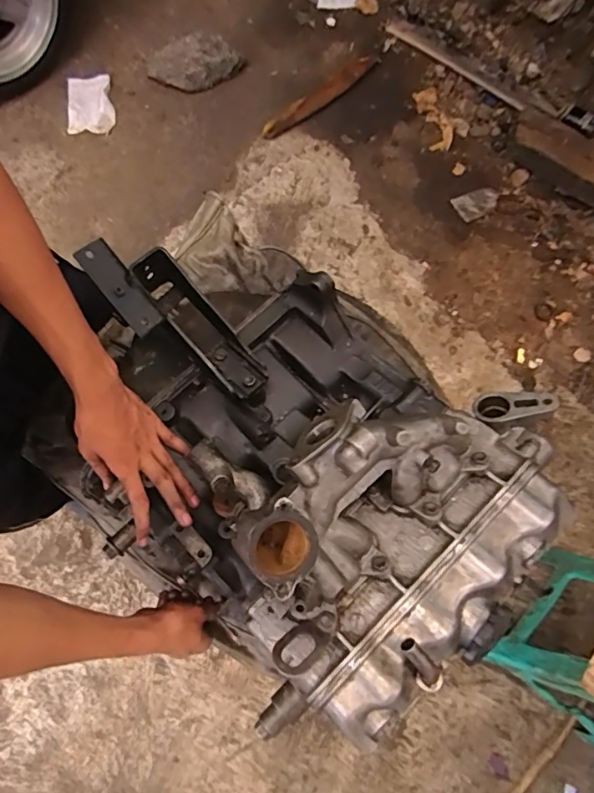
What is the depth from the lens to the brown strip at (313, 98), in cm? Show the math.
Opposite edges: (265, 139), (374, 56)
True size parallel to the image plane ≈ 41.1 cm
Apparent size = √((374 - 265)² + (139 - 56)²) = 137 px
Focal length ≈ 510 px
Distance from the camera = focal length · true size / apparent size = 510 · 41.1 / 137 = 153.0 cm
